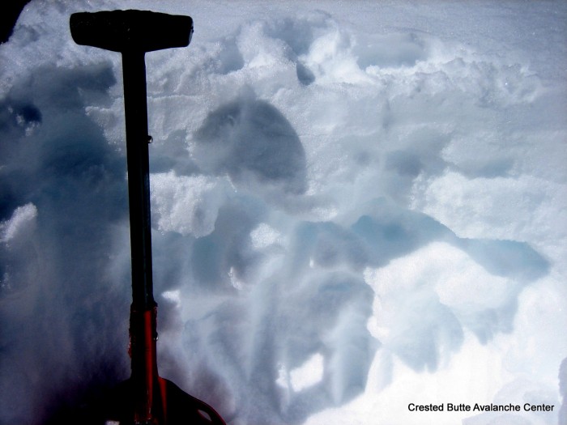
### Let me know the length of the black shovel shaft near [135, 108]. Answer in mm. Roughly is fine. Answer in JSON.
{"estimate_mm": 316}

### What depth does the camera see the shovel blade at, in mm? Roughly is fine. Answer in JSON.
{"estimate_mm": 530}

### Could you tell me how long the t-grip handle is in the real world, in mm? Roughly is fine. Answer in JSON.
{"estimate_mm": 124}

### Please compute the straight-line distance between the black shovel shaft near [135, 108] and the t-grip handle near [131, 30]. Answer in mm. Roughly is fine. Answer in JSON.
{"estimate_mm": 77}

